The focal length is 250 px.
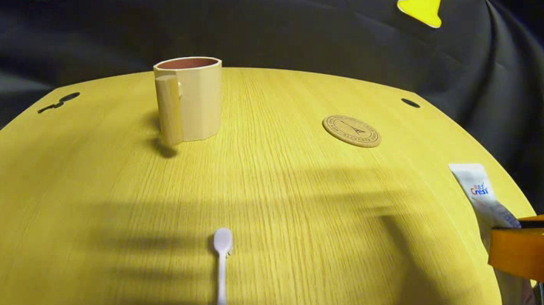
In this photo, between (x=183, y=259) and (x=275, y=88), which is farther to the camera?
(x=275, y=88)

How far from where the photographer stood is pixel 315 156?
11.05 inches

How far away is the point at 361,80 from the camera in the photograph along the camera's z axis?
2.155ft

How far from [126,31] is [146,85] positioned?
0.609 feet

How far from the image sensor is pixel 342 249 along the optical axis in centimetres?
17.5

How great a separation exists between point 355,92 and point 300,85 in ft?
0.430

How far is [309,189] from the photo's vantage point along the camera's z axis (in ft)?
0.761

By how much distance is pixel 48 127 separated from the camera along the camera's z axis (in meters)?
0.301

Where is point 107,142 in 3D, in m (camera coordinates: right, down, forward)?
(-0.205, -0.026, 0.267)

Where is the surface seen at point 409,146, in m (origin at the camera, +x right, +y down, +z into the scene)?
(0.218, -0.023, 0.352)

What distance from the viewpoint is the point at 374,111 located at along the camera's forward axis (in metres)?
0.452

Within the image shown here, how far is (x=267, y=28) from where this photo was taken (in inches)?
20.56

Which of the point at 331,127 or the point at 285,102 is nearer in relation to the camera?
the point at 331,127

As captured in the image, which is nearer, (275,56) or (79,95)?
(79,95)

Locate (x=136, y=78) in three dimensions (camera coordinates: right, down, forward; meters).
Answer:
(-0.300, -0.217, 0.503)

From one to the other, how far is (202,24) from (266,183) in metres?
0.476

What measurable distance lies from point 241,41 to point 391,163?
0.450 meters

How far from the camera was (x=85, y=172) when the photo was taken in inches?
8.41

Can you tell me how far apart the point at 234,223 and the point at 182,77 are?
0.168m

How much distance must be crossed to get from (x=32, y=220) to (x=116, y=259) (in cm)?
11.8

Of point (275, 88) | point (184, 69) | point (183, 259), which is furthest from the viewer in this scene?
point (275, 88)

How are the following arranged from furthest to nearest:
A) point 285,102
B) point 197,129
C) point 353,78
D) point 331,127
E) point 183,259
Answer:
point 353,78
point 285,102
point 331,127
point 197,129
point 183,259

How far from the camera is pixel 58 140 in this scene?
10.48 inches
